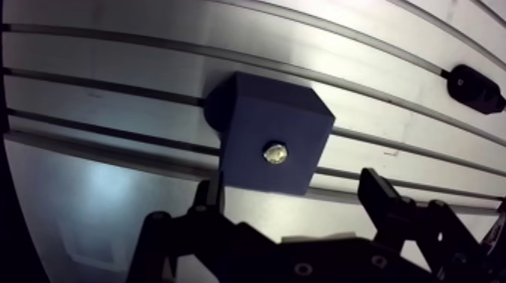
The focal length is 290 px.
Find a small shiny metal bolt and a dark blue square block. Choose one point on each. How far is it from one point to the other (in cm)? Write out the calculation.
Small shiny metal bolt: pixel (275, 153), depth ≈ 21.5 cm
Dark blue square block: pixel (256, 120), depth ≈ 20.4 cm
Gap across the image ≈ 2.7 cm
Depth gap = 21.5 - 20.4 = 1.1 cm
Distance = √(gap across the image² + depth gap²) = √(2.7² + 1.1²) = 2.9 cm
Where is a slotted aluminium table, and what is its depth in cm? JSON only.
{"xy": [113, 46], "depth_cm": 23.7}
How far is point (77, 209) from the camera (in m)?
0.32
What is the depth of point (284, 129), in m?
0.21
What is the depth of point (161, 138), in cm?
28.9
